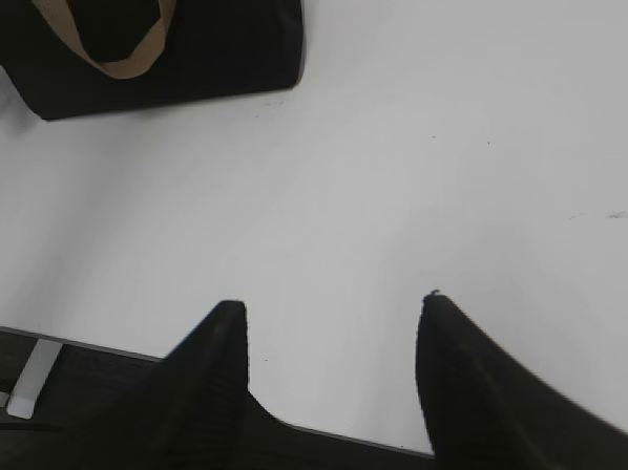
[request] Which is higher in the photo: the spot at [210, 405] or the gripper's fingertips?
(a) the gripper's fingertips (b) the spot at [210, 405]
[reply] a
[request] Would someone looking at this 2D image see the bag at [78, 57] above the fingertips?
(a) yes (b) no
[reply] a
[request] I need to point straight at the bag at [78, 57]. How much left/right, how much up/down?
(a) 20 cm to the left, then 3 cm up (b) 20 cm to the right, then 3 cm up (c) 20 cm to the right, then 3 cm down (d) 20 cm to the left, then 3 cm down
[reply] a
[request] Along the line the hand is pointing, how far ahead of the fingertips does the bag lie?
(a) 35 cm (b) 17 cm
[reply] a
